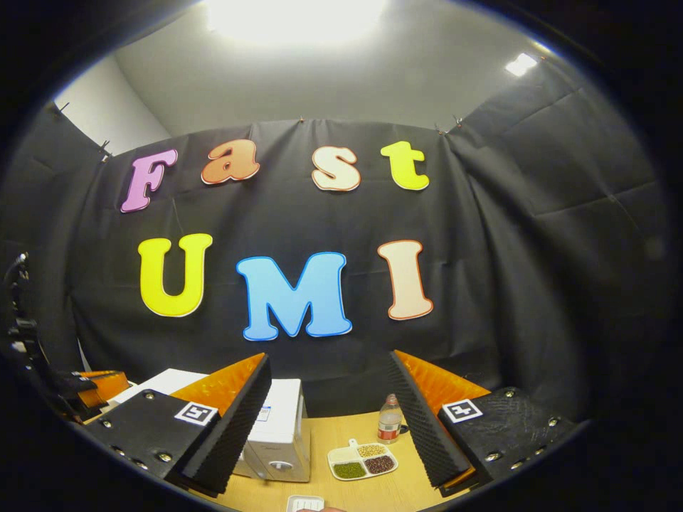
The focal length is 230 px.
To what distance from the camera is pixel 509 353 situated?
556mm

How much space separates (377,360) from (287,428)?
0.45m

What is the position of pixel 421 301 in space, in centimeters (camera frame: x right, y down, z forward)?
(27.6, 17.3, 73.3)

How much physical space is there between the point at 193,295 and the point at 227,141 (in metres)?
0.67

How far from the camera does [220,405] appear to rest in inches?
2.85

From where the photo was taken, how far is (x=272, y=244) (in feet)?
2.29

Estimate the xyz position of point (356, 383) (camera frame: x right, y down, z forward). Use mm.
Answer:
(57, 471, 634)

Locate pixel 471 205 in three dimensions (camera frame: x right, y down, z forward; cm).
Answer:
(51.6, -22.9, 77.7)

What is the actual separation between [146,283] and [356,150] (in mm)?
965

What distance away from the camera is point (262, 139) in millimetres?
743

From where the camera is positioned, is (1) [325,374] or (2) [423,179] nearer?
(1) [325,374]

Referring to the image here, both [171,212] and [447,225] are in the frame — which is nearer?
[171,212]

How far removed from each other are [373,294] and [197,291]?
0.56m

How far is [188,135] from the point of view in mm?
679

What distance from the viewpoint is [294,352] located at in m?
0.64

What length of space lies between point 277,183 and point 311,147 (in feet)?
0.76

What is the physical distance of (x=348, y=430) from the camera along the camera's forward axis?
479 mm

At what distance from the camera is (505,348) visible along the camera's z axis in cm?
58.0

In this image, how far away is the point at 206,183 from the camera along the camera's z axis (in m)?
0.66

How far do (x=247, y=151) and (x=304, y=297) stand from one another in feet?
2.08
